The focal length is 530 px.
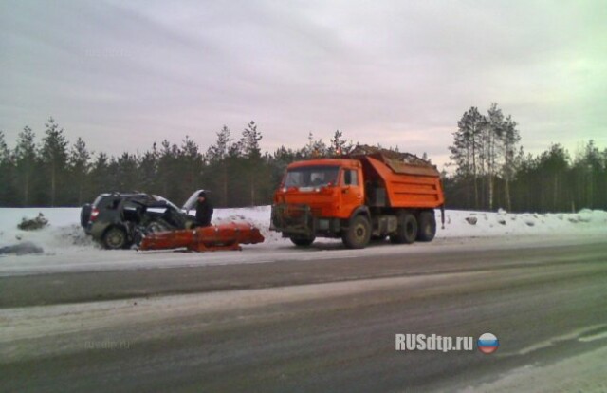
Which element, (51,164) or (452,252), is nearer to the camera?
(452,252)

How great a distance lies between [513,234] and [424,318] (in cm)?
2077

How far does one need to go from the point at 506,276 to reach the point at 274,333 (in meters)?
6.34

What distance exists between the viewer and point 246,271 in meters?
10.5

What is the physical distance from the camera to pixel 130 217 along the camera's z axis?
17484mm

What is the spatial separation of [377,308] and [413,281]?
2.59 m

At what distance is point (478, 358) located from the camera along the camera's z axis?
5.48 meters

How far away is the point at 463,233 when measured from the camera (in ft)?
86.3

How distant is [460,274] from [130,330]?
23.1 ft

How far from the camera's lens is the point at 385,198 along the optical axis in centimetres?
1880

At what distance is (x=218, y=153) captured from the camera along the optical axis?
54.0 meters

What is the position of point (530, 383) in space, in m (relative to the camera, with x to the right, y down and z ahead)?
(2.07, 1.70, 4.80)

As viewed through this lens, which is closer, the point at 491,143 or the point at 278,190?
the point at 278,190

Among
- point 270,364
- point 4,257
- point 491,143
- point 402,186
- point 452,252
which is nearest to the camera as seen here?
point 270,364

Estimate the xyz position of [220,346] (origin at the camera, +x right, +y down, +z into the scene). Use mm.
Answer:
(-860, 1549, 5477)

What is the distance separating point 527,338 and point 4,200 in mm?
51483

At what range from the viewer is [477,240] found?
21.2 meters

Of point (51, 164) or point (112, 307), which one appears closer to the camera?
point (112, 307)

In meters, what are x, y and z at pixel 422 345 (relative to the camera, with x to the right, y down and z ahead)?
(1.30, 1.62, 5.78)

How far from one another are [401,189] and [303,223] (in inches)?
194

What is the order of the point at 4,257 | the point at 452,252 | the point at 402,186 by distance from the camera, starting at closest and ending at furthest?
1. the point at 4,257
2. the point at 452,252
3. the point at 402,186

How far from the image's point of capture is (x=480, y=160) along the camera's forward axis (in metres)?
65.1

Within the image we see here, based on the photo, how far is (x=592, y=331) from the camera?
6.61m
